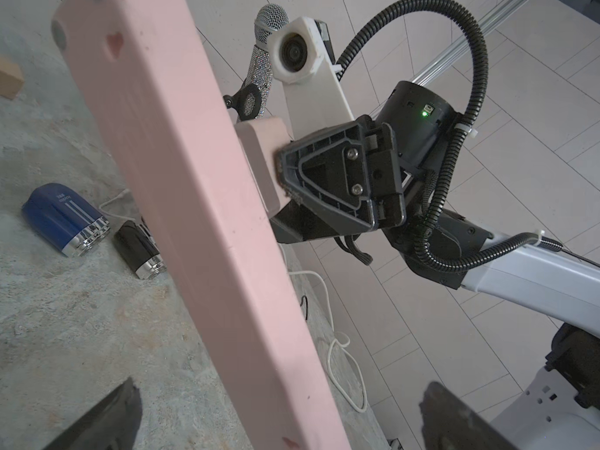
**How far to the side of the end effector does the long pink power strip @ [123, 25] lie (centimetres)? Roughly is fine. Positive means right.**
-5

**How far is the long pink power strip displaced vertically from the end effector's aim, in the end effector frame (centimetres)? Roughly is fine. Count down as positive.**
-10

**How far does the arm still need to advance before the fingertips are even with the long pink power strip (centimetres)? Roughly is fine.**
4

